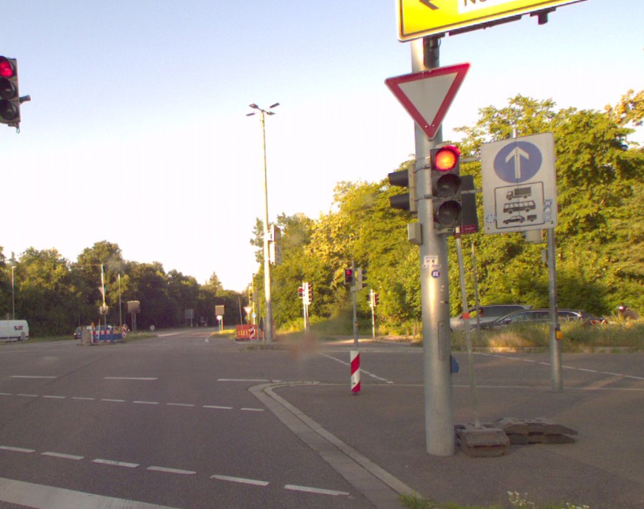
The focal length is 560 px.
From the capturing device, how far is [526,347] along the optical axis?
1949 centimetres

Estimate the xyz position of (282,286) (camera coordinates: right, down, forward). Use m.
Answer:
(-4.82, 3.47, 61.93)

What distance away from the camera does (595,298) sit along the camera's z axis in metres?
40.5

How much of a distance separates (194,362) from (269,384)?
580 centimetres

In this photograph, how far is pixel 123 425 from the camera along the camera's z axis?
7196mm

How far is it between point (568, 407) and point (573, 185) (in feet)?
149

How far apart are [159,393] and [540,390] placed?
6.87 meters

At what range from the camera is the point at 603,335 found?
797 inches

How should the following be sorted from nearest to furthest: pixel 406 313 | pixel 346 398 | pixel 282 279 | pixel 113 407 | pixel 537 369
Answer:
pixel 113 407 → pixel 346 398 → pixel 537 369 → pixel 406 313 → pixel 282 279

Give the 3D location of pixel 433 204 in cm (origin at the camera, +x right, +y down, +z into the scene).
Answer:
(103, -48, 630)

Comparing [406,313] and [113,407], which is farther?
[406,313]

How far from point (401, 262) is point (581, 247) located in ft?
40.7

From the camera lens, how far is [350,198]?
69.5 meters

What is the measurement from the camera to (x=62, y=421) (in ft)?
24.6

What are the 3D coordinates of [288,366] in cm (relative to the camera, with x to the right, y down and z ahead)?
(-105, 312, 1576)

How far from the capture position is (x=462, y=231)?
22.1ft

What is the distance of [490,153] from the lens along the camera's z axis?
20.8 feet

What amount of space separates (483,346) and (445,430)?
1302 cm

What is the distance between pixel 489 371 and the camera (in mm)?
14151

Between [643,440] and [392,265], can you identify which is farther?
[392,265]

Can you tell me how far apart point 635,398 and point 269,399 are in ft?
18.1

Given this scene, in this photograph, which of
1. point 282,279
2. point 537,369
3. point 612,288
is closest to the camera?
point 537,369
